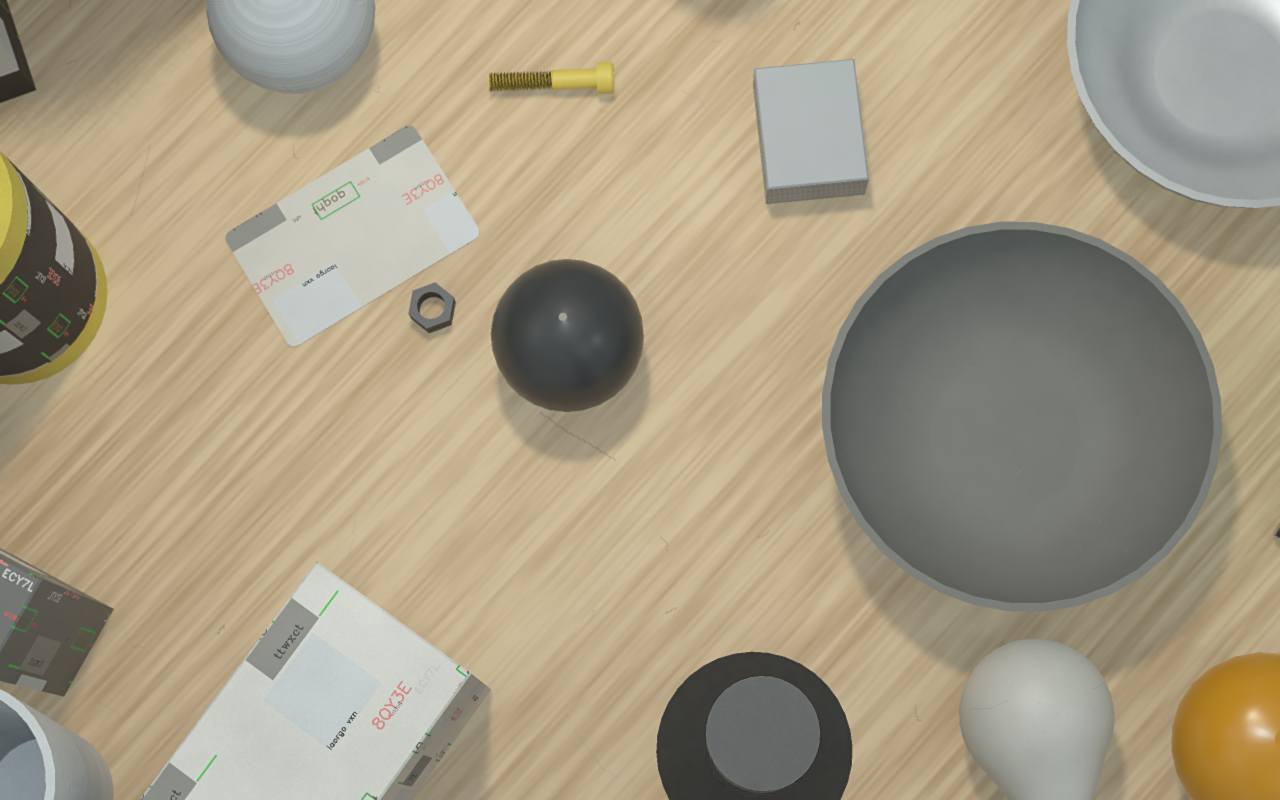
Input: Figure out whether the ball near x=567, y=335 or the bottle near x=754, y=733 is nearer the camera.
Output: bottle
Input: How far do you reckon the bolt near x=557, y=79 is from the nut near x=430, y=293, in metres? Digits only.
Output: 0.098
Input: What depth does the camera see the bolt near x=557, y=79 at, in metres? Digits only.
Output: 0.842
